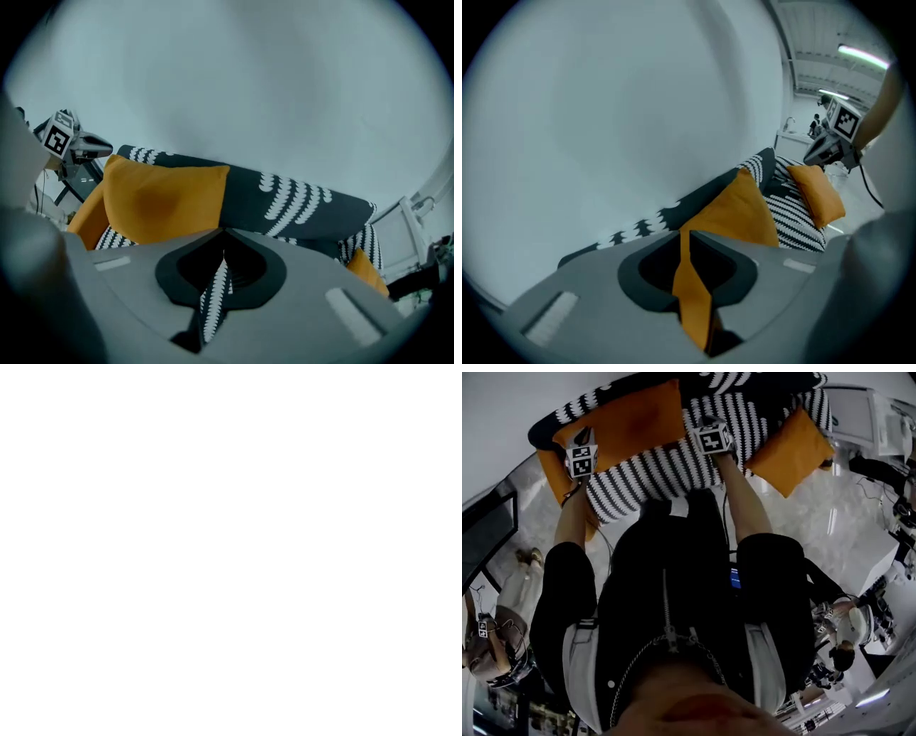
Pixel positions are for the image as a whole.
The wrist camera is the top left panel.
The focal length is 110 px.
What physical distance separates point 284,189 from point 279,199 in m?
0.040

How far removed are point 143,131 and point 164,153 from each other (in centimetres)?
14.2

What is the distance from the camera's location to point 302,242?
46.2 cm

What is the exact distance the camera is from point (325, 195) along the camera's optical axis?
0.330m

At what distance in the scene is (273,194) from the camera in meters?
0.352

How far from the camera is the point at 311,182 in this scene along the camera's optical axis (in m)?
0.346

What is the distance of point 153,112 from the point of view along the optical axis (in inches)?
11.83

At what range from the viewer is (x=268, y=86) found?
0.660ft

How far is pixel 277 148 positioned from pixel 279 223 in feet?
1.029

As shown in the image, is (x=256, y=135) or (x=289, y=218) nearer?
(x=256, y=135)

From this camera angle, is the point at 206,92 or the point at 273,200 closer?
the point at 206,92

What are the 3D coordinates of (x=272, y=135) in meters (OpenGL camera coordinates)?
(0.135, 0.128, -0.284)

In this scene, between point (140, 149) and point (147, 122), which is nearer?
point (147, 122)

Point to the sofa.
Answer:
(305, 200)

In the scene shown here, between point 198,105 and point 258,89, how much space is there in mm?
169

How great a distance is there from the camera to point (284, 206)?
36.3cm

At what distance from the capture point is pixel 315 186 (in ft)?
1.120

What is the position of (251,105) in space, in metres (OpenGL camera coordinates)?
(0.066, 0.193, -0.242)
